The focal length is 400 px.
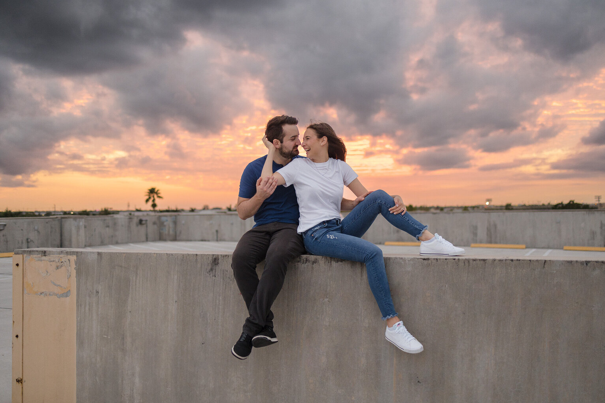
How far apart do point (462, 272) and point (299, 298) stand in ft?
3.59

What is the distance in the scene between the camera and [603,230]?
1588 centimetres

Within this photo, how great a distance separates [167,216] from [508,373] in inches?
848

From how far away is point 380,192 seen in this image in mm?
2981

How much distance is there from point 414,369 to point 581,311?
1.06 metres

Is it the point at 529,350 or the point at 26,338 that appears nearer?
the point at 529,350

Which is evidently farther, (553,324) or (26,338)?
(26,338)

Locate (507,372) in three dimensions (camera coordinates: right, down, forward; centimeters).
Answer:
(128, 107, 253)

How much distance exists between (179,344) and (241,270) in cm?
85

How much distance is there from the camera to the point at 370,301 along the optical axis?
268cm

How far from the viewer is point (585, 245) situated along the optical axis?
636 inches

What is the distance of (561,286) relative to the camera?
245 cm

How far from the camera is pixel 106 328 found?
3.11 metres

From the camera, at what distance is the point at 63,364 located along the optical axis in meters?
3.20

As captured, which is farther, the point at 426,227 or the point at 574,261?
the point at 426,227

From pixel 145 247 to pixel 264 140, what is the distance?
16.7 metres

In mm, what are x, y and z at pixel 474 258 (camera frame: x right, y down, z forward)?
(1107, 366, 2601)

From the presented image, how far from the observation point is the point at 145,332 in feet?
9.96

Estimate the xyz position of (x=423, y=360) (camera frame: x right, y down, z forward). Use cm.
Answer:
(79, 104, 262)

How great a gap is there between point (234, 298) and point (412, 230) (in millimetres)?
1362

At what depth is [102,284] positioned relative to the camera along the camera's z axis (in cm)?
313
